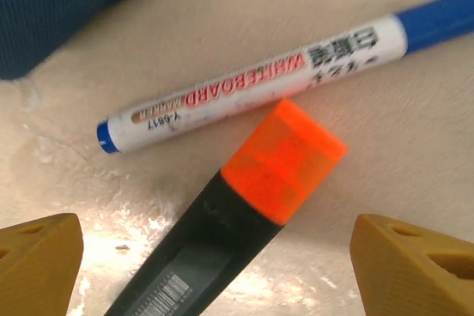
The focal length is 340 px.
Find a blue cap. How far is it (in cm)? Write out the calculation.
Position in the image: (105, 140)
Edges: (100, 124), (111, 152)
Size in the image = √((111 - 100)² + (152 - 124)²) = 30 px
Actual size ≈ 1.1 cm
Depth = focal length × actual size / size in the image = 340 × 1.1 / 30 = 12.5 cm
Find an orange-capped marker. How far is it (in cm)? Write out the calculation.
Position in the image: (253, 196)
Edges: (192, 203), (254, 256)
Size in the image = √((254 - 192)² + (256 - 203)²) = 82 px
Actual size ≈ 2.6 cm
Depth = focal length × actual size / size in the image = 340 × 2.6 / 82 = 10.8 cm
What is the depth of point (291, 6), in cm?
11.7
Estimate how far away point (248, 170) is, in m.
0.103
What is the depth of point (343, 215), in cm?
11.6
